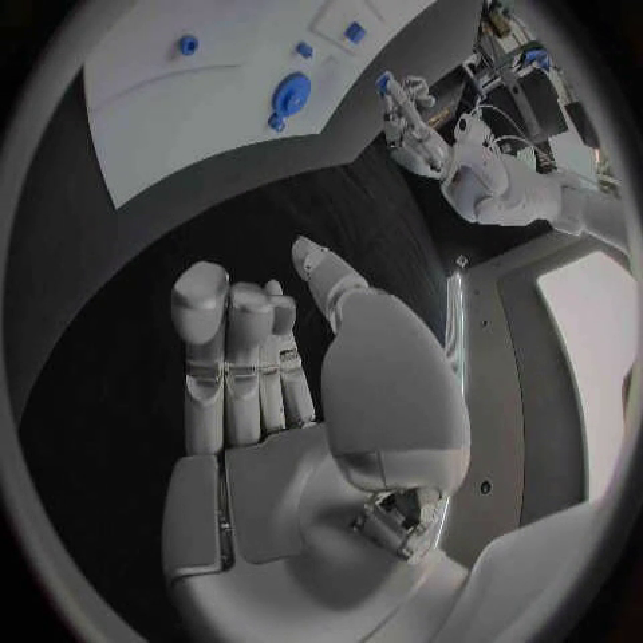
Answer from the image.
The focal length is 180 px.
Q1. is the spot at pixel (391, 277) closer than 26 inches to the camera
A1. no

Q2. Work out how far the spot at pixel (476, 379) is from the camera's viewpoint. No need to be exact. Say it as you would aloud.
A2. forty-eight inches

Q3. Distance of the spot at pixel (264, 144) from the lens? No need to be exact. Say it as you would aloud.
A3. ten inches

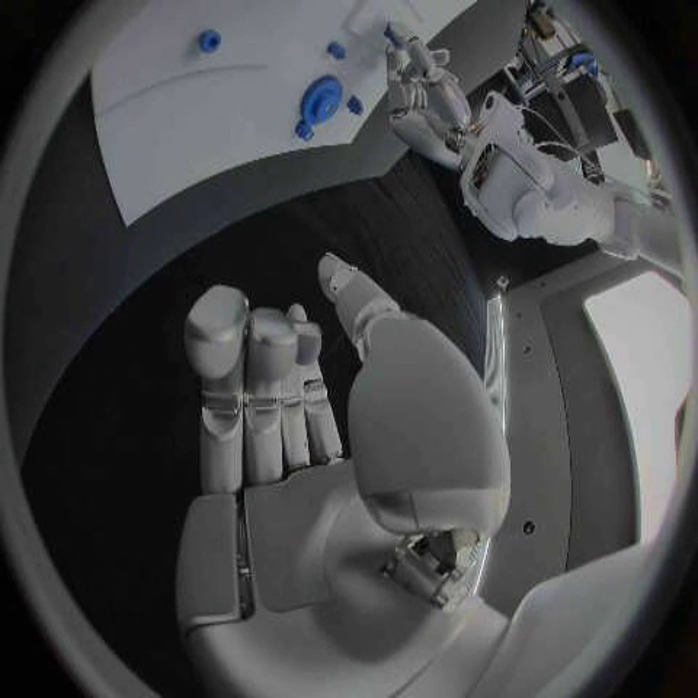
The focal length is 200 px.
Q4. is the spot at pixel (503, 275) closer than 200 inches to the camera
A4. yes

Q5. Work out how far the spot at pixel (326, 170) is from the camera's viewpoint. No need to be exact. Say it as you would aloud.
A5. fourteen inches

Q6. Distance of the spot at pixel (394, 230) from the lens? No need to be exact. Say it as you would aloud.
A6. forty-seven inches

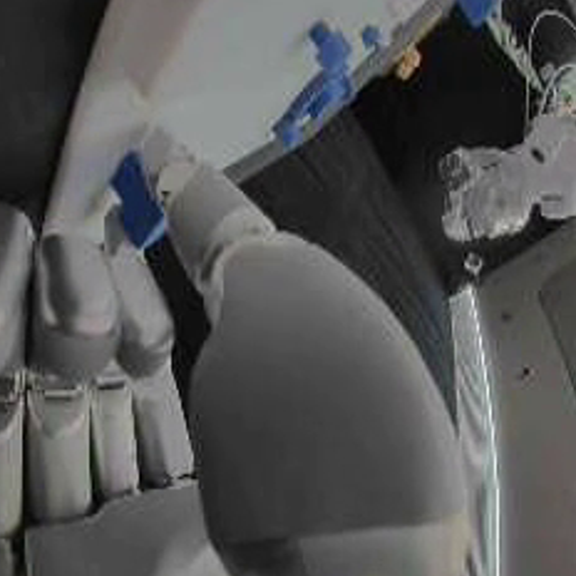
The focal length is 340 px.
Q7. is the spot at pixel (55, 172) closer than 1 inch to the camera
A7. no

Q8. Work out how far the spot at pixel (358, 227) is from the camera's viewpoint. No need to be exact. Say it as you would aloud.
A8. sixty-nine inches

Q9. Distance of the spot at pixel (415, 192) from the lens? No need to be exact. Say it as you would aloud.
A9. one hundred eleven inches

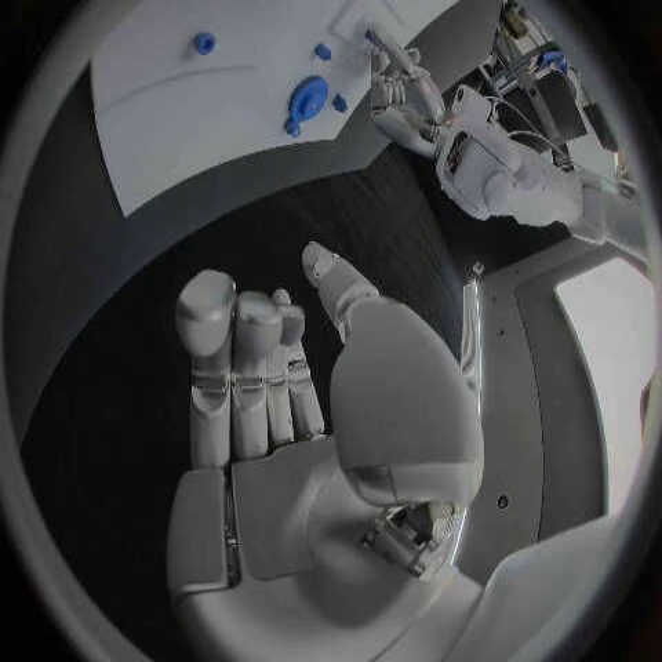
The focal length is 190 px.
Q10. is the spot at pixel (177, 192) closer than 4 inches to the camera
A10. no

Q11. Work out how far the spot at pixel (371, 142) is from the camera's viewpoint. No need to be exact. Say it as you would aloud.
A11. eighteen inches

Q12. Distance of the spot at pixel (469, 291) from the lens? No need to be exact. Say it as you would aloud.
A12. eighty-four inches

